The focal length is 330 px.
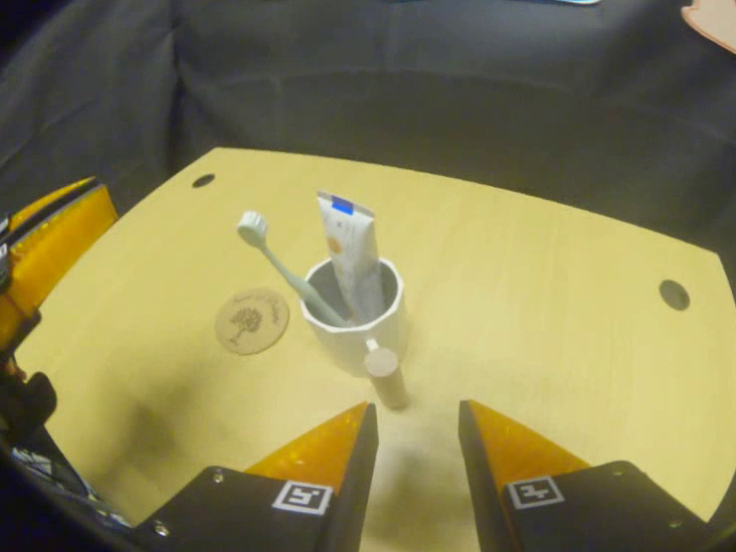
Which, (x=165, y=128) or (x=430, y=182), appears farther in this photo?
(x=165, y=128)

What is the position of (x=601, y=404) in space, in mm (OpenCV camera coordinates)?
(214, 144, 220)

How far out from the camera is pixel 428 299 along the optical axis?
344mm

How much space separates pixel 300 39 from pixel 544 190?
561 millimetres

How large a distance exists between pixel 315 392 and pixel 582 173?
0.503 m

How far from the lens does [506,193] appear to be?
1.512 ft

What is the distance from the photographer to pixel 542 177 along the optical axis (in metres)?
0.434

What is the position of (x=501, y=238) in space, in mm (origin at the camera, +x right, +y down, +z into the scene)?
(176, -57, 392)

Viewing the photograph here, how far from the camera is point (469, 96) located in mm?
398

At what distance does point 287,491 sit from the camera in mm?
71

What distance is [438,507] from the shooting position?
19.4 centimetres

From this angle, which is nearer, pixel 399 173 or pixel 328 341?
pixel 328 341

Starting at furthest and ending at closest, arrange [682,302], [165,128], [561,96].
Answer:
[165,128] > [561,96] > [682,302]

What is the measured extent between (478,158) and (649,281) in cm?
34.4

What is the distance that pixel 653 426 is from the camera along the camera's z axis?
0.596 ft

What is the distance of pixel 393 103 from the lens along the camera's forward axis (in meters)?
0.468

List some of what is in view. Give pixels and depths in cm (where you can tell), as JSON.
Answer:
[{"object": "light wooden desktop", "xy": [554, 319], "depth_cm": 29.5}, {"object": "toothbrush", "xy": [302, 289]}, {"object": "toothpaste tube", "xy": [351, 249], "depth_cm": 21.3}, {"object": "wooden handle", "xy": [384, 375], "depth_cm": 18.9}, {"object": "white cup", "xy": [359, 338], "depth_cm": 22.9}, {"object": "round wooden coaster", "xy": [252, 321], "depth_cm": 35.3}]

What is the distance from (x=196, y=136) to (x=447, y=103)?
738 mm
